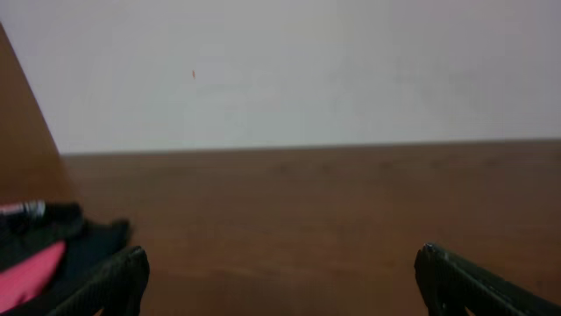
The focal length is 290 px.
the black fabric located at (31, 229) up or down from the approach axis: Down.
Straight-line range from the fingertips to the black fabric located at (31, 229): 43.8 centimetres.
